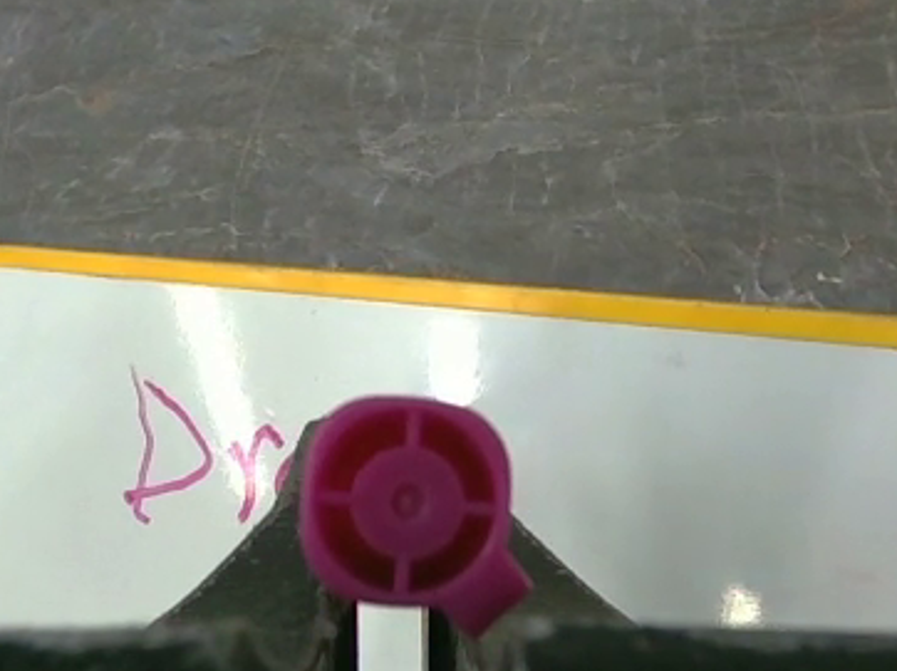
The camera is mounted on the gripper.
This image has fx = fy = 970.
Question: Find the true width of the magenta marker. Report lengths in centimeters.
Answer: 1.5 centimetres.

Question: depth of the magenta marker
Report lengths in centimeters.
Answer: 6.6 centimetres.

